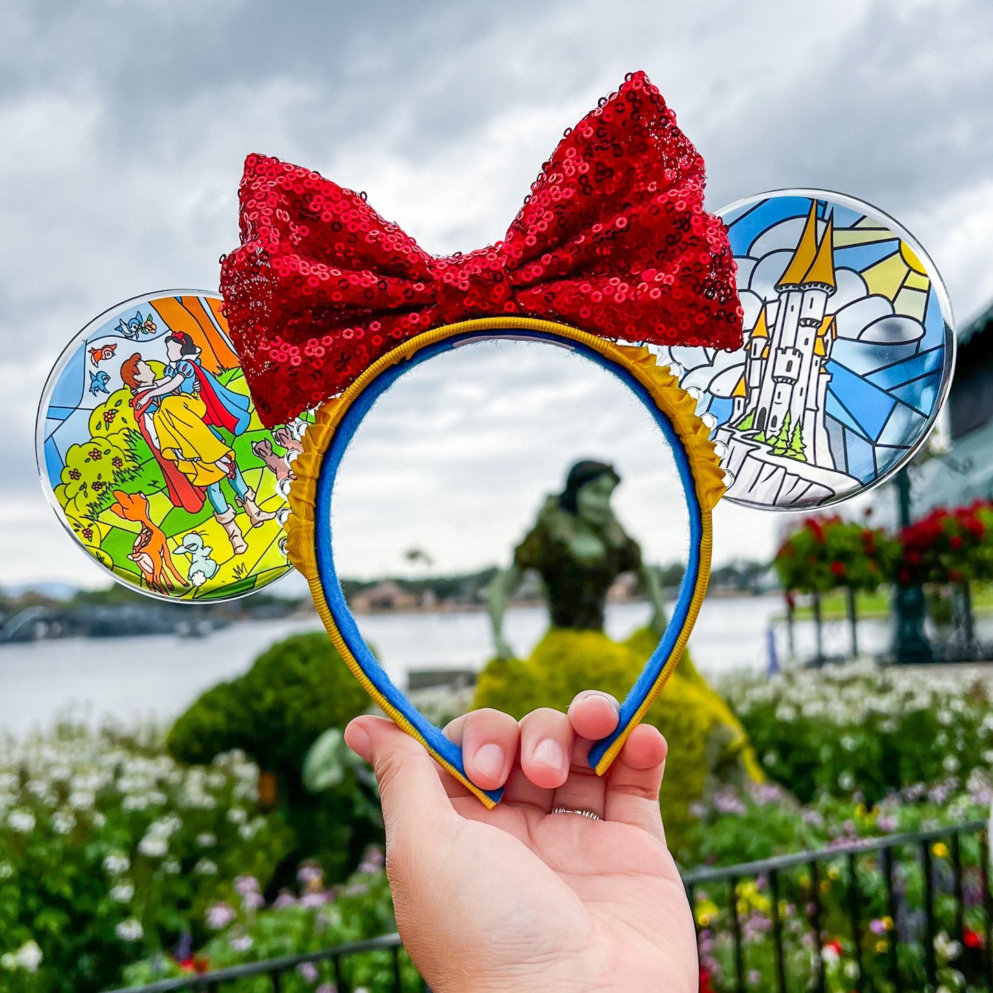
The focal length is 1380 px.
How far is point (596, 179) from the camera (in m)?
0.40
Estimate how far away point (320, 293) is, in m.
0.40
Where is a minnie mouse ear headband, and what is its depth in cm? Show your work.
Position in the image: (538, 281)
Edges: (38, 441), (941, 288)
Size in the image = sqrt((941 - 38)^2 + (441 - 288)^2) = 916 px
Physical size: about 28.2 cm
Distance = focal length * physical size / size in the image = 1380 * 28.2 / 916 = 42.5 cm
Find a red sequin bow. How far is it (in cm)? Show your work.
Position in the image: (546, 259)
Edges: (225, 303), (717, 220)
Size in the image = sqrt((717 - 225)^2 + (303 - 220)^2) = 499 px
Physical size: about 14.5 cm
Distance = focal length * physical size / size in the image = 1380 * 14.5 / 499 = 40.1 cm
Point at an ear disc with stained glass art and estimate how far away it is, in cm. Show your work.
Position in the image: (821, 350)
Edges: (798, 508), (845, 196)
Size in the image = sqrt((845 - 798)^2 + (508 - 196)^2) = 316 px
Physical size: about 9.8 cm
Distance = focal length * physical size / size in the image = 1380 * 9.8 / 316 = 42.8 cm
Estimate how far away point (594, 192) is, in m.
0.40
